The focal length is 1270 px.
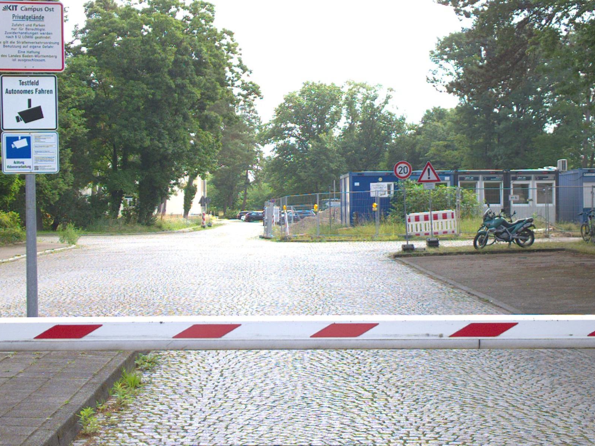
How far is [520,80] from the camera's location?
48.0 metres

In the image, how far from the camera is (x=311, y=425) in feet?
30.5

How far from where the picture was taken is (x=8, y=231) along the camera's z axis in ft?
183

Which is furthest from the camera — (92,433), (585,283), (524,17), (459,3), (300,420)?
(459,3)

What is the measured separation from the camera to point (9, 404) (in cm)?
888

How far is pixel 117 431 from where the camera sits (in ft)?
28.8

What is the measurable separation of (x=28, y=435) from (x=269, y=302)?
13.1 metres

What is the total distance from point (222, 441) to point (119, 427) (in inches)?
31.1

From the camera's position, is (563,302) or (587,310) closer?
(587,310)

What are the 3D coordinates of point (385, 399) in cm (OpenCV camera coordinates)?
(74, 146, 1063)

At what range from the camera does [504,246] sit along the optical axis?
139 ft

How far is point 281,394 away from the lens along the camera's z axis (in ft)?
35.4

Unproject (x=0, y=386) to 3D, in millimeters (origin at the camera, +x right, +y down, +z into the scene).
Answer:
(-2265, 1241, 9684)

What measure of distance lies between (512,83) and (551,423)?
3677cm

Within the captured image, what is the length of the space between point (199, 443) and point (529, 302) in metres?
14.2

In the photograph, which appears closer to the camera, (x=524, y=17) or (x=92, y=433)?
(x=92, y=433)

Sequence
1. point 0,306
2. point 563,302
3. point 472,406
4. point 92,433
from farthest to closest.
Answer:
point 563,302 → point 0,306 → point 472,406 → point 92,433

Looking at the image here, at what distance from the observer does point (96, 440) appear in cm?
840

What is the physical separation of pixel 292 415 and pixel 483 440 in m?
1.72

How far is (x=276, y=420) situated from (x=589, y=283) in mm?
17638

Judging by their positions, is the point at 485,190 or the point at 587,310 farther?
the point at 485,190

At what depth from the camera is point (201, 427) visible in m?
9.06

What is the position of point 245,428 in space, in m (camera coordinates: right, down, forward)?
(-0.37, 1.47, 9.16)
